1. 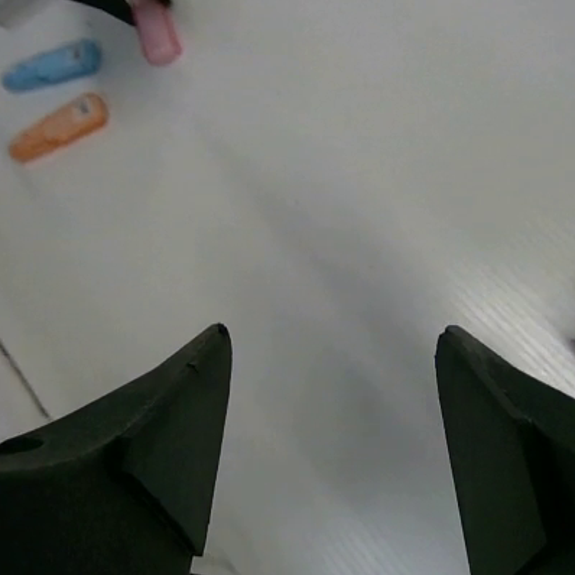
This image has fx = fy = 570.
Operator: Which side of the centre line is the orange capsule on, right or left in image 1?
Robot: Left.
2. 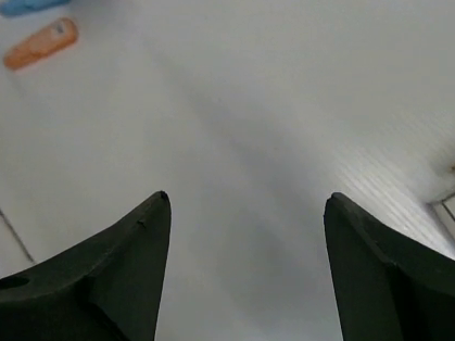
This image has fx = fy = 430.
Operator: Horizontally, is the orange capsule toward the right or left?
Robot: Left.
